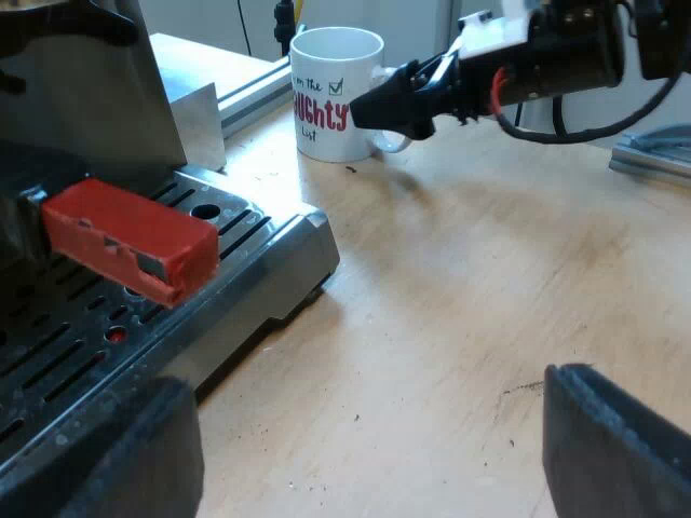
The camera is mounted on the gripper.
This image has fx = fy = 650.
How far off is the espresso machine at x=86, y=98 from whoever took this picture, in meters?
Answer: 0.376 metres
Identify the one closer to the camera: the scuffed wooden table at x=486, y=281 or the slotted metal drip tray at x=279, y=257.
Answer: the slotted metal drip tray
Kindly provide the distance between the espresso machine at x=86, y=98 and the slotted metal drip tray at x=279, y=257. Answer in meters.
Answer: 0.141 metres
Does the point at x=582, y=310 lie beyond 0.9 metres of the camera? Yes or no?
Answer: no
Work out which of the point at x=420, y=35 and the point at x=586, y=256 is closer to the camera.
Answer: the point at x=586, y=256
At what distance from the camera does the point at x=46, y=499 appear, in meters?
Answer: 0.079 metres
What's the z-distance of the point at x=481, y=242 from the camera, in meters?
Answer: 0.501 metres
